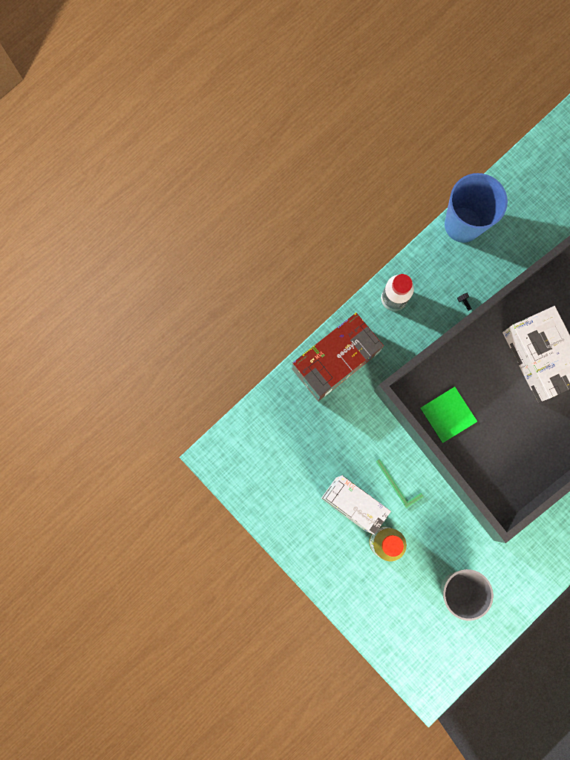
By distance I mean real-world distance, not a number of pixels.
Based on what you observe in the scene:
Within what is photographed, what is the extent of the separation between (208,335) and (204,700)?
937 mm

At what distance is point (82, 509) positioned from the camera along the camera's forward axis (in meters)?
2.174

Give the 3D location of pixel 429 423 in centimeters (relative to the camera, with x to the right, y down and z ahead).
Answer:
(23.0, 6.9, 133.5)

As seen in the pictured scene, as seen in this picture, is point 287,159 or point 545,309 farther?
point 287,159

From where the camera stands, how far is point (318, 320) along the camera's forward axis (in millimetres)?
2242

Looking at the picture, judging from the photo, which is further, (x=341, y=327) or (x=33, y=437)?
(x=33, y=437)

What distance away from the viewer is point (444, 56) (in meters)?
2.346

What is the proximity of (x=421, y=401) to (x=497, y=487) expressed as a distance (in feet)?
0.589

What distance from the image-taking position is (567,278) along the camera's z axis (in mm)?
1367

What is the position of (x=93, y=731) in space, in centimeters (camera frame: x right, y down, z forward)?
(-48.1, 88.1, 209.9)

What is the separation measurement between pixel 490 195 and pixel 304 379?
0.411m

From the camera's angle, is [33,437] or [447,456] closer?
[447,456]

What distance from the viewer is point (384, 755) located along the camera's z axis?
82.30 inches

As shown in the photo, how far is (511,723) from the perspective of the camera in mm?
1554

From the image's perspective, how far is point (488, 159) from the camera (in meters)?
2.304

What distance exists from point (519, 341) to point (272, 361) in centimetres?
101.0

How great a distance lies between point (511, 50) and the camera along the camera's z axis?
2.348 m

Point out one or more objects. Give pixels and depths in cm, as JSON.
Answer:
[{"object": "cup", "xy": [474, 206], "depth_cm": 136.8}, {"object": "box", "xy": [355, 505], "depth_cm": 116.8}]
